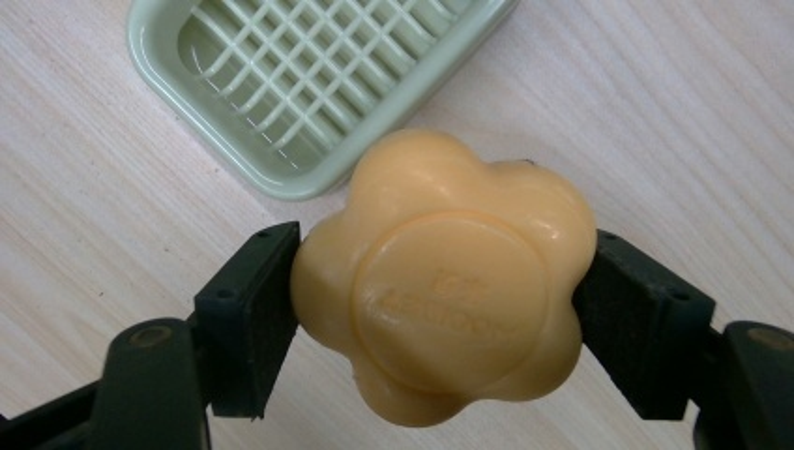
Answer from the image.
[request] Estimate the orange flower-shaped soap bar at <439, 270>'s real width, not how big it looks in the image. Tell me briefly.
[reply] Best guess: 5.8 cm.
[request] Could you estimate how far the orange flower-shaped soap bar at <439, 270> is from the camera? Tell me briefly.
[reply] Depth: 7.3 cm.
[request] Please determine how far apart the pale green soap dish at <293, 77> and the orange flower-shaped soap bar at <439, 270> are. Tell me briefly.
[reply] Just about 10.7 cm.
